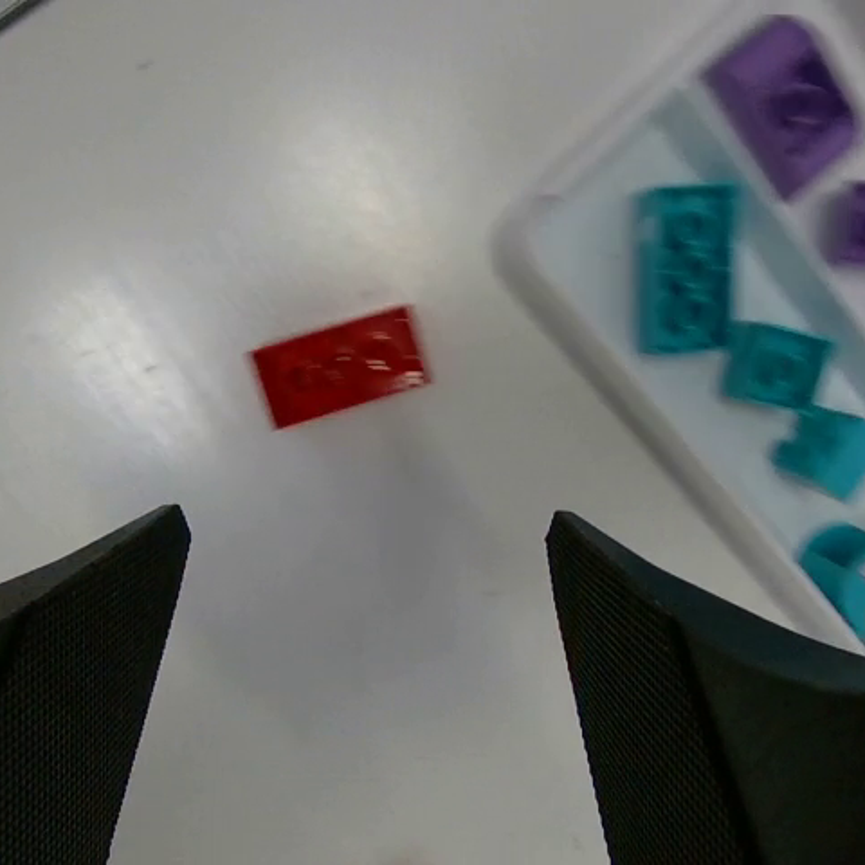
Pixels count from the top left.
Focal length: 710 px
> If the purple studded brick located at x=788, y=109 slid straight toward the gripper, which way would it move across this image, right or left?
left
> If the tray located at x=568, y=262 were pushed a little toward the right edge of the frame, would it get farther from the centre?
yes
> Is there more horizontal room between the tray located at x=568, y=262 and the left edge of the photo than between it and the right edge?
yes
